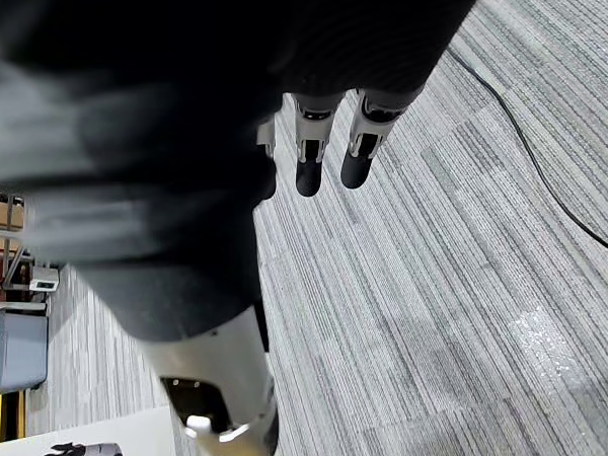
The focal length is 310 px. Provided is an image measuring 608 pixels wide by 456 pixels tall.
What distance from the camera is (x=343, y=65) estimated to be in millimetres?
71

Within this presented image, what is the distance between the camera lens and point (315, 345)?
2.477ft

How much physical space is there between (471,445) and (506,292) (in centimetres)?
27.2

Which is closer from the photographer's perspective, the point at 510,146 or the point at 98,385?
the point at 510,146

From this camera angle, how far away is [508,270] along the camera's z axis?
0.549m

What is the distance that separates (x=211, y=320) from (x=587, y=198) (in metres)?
0.663

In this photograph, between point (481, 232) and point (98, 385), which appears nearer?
point (481, 232)

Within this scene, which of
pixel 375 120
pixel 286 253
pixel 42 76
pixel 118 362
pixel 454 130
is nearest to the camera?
pixel 42 76

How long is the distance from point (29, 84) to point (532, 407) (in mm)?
677

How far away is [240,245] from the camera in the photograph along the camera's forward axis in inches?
2.55

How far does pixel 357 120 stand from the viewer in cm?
13.4

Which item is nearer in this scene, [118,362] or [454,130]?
[454,130]

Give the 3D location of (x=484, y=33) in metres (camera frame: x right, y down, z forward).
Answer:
(0.370, -0.397, 0.658)

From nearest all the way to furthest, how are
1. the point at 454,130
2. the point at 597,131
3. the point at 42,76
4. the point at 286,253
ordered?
the point at 42,76 → the point at 597,131 → the point at 454,130 → the point at 286,253

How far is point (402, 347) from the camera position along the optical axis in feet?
2.055

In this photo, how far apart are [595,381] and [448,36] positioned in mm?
618

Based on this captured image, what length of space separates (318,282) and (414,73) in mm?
730

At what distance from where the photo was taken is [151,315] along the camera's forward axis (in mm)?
61

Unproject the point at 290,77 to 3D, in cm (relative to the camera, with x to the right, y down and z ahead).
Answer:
(-0.3, -3.3, 6.8)

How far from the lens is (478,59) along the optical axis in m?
0.657

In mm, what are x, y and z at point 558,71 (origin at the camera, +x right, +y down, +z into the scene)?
(454, -279, 571)

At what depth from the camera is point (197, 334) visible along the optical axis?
6.5 cm

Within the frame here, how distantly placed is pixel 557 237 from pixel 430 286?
0.718 feet
